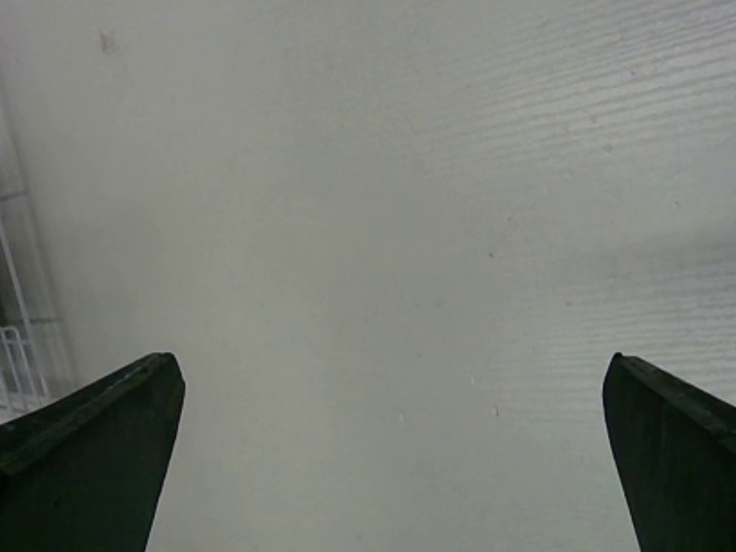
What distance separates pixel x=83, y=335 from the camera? 20.4 in
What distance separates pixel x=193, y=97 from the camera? 14.7 in
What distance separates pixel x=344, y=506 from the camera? 14.8 in
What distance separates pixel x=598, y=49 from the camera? 9.2 in
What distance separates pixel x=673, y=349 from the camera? 9.6 in
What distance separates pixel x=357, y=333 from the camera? 13.4 in
